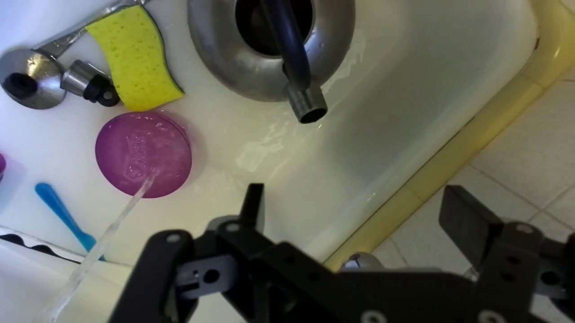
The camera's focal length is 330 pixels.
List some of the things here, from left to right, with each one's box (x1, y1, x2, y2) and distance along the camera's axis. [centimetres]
1. metal utensil: [0, 0, 150, 109], 40.0 cm
2. metal kettle lid: [0, 49, 66, 109], 40.0 cm
3. blue plastic spoon: [35, 183, 96, 252], 47.5 cm
4. yellow sponge: [86, 6, 183, 111], 40.0 cm
5. purple bowl: [95, 112, 192, 198], 42.0 cm
6. metal kettle: [188, 0, 355, 123], 32.0 cm

